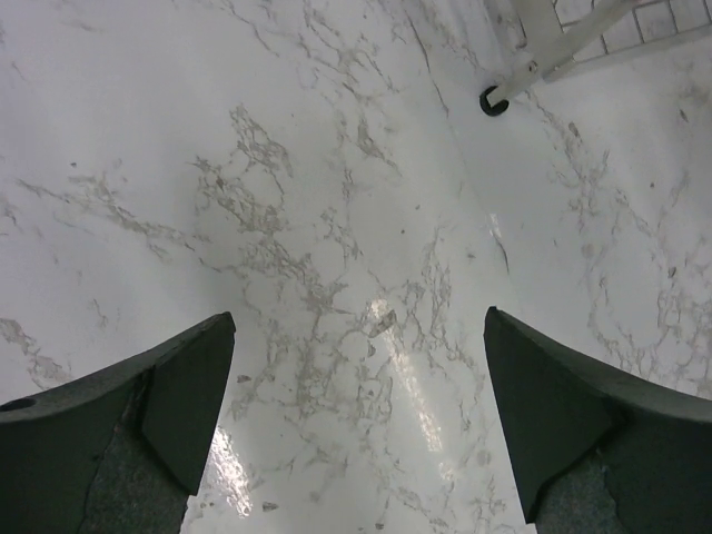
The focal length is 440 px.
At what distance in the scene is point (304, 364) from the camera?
1.013ft

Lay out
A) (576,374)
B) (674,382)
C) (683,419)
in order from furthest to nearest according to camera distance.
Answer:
1. (674,382)
2. (576,374)
3. (683,419)

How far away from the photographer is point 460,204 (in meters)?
0.35

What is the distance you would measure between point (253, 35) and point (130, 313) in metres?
0.21

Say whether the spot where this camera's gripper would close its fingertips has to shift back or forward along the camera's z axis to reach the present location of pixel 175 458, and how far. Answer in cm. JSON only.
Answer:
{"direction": "back", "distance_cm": 4.7}

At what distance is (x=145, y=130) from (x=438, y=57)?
8.96 inches

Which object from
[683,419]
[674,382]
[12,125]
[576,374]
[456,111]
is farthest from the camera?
[674,382]

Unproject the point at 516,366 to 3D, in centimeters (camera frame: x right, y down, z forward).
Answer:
(4.2, 2.7, 11.8)

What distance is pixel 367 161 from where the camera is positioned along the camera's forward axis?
32.8 cm

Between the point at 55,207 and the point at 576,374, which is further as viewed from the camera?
the point at 55,207

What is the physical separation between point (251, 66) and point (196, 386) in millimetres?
263

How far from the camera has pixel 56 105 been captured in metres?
0.28

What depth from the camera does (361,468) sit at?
0.32 metres

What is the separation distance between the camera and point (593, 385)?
0.08 metres

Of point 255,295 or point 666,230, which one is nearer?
point 255,295

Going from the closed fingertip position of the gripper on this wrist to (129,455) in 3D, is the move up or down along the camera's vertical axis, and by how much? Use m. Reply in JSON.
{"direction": "down", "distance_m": 0.018}

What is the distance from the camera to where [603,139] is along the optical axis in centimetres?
38.6

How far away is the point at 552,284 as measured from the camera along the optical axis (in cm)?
36.5

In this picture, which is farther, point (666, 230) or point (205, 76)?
point (666, 230)

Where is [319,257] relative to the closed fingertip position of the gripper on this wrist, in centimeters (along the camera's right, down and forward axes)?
(-2.9, -2.6, 16.6)

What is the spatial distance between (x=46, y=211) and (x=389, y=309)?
23.6 centimetres

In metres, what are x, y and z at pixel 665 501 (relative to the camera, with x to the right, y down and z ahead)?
(0.044, 0.034, 0.063)

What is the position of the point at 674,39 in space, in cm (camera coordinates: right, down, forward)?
(29.9, -21.9, 41.3)

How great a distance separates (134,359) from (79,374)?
0.713 feet

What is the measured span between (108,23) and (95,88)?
0.148ft

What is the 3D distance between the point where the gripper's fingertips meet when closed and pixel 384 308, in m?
0.18

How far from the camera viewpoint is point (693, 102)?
416 millimetres
